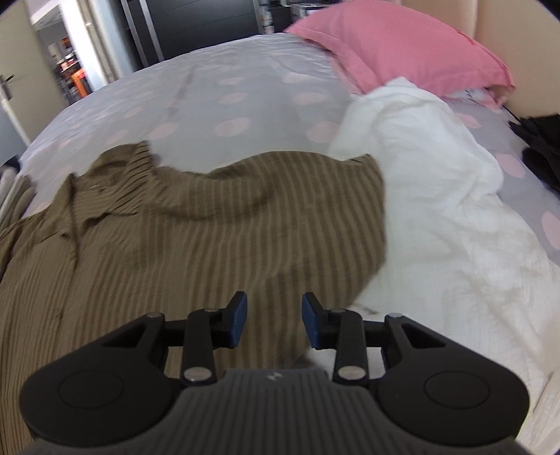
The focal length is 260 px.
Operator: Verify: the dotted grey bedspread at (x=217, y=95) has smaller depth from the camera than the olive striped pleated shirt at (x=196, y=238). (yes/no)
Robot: no
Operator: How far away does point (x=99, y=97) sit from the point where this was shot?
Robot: approximately 94.5 cm
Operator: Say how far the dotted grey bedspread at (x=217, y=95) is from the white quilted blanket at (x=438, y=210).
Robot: approximately 57.0 cm
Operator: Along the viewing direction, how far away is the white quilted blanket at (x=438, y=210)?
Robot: approximately 25.2 cm
